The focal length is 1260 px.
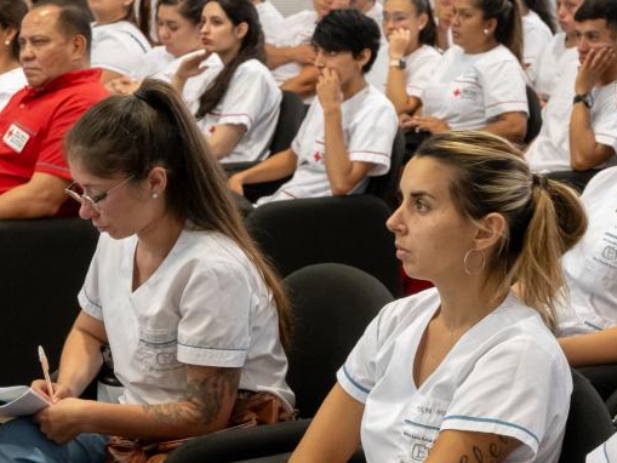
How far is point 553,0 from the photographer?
914cm

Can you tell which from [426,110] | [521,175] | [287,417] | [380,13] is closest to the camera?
[521,175]

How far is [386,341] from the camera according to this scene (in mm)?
2059

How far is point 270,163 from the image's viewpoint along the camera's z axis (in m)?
4.72

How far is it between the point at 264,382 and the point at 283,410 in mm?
63

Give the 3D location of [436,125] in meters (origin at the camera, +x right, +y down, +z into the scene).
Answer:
(0.52, -0.43, 5.13)

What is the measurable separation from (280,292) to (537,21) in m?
5.13

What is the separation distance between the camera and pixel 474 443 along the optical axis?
71.4 inches

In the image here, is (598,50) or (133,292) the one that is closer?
(133,292)

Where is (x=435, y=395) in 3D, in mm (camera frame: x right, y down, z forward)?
(193, 249, 1916)

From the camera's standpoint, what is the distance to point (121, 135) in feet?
7.74

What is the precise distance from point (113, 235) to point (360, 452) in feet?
2.11

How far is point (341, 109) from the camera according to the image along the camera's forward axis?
14.2 feet

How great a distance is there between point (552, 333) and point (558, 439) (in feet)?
0.59

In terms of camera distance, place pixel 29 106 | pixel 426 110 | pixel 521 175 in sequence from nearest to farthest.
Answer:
pixel 521 175 → pixel 29 106 → pixel 426 110

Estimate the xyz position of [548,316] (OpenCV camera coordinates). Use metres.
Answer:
(0.38, 0.13, 1.98)

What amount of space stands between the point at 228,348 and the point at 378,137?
204 centimetres

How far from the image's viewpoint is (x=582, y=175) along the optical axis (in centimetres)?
405

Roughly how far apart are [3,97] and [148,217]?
88.1 inches

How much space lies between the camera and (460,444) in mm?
1813

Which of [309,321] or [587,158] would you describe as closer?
[309,321]

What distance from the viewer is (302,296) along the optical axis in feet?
8.11
